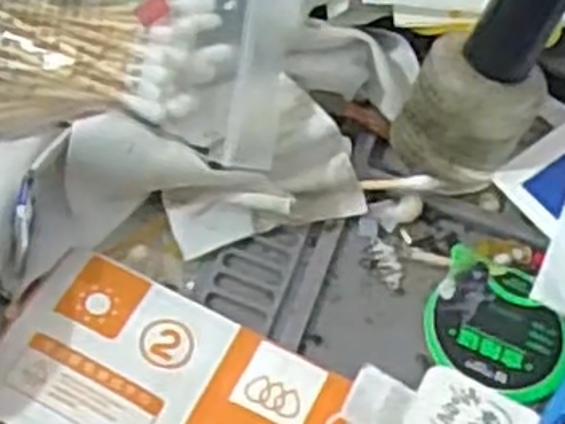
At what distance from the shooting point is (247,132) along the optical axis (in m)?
0.26

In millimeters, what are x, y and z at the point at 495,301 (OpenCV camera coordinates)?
(55, 23, 272)

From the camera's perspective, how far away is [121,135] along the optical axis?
253 mm

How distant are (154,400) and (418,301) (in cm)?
7.5

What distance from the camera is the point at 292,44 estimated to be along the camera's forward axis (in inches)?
11.32

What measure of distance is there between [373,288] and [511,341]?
3.7 cm

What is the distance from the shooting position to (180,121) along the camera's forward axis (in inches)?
10.27

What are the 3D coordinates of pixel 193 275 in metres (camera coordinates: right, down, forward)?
(-0.024, 0.017, 0.266)

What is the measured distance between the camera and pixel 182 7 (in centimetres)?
26.7

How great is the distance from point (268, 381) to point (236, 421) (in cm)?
1.3

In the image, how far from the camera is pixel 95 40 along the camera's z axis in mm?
265

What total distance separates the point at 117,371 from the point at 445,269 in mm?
92

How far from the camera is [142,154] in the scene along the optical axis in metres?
0.26

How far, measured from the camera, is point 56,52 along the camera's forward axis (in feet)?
0.87

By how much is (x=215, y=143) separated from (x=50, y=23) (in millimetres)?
59

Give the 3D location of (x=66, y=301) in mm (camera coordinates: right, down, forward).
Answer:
(-55, 23, 255)

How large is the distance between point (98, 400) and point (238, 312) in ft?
0.14

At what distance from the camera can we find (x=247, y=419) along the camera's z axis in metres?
0.24
